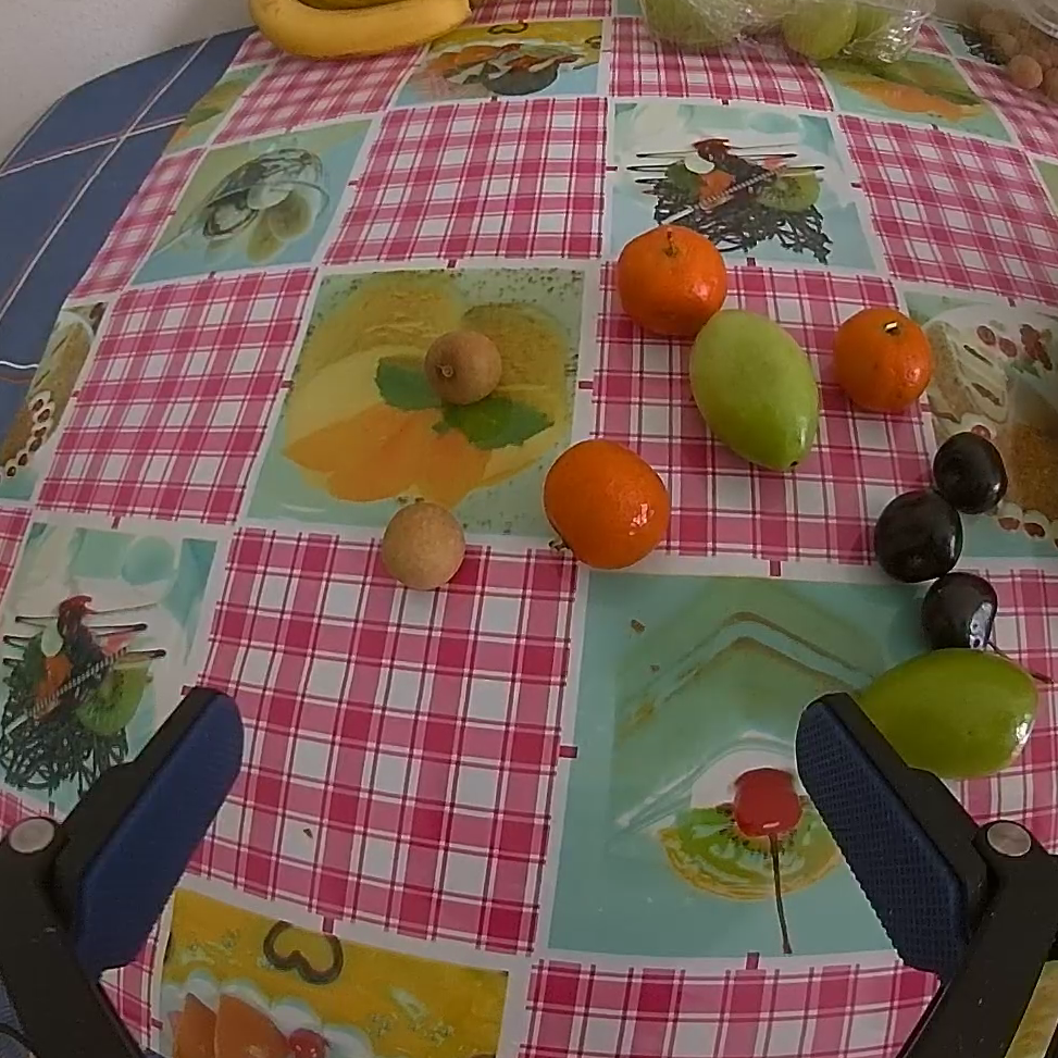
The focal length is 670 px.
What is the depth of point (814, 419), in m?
0.184
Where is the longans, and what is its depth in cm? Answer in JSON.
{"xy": [424, 545], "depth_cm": 19.0}
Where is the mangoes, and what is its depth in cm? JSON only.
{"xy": [752, 387], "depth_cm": 18.4}
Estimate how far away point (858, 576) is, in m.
0.186
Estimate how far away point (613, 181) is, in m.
0.273
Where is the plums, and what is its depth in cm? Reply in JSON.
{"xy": [918, 534], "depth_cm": 16.8}
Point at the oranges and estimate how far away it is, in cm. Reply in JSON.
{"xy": [606, 505], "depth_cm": 17.7}
